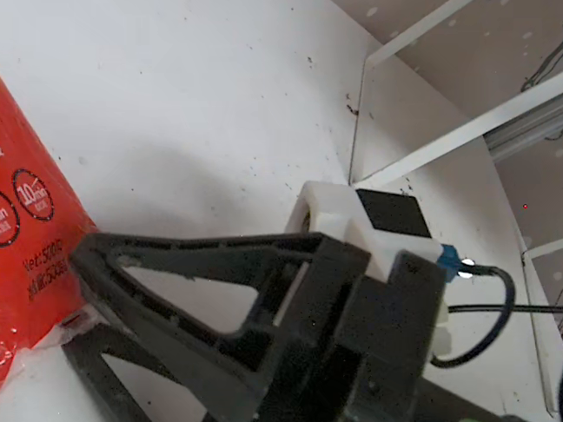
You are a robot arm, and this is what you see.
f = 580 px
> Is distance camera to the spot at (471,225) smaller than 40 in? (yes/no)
Yes
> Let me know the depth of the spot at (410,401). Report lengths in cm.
Looks like 15.0 cm.
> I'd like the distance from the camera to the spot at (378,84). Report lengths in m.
0.654 m.
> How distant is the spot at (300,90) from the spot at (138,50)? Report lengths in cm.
About 18.5 cm, straight-line.
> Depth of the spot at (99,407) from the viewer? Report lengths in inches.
8.4 in.
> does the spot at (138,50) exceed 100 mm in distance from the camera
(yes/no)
Yes
